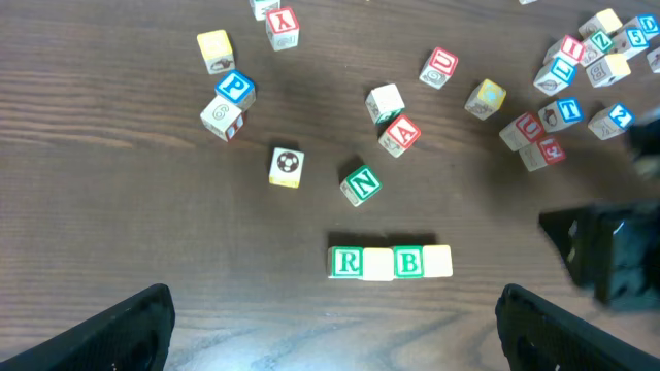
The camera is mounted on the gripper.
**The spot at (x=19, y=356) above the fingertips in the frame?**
no

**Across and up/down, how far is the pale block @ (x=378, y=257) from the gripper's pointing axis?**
right 4.6 cm, down 13.1 cm

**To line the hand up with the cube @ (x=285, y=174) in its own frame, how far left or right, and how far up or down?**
left 4.5 cm, down 6.1 cm

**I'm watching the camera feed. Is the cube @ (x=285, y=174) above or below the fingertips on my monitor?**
above

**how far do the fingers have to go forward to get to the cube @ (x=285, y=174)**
22.6 cm

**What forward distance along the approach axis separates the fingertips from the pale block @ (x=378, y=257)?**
18.8 cm

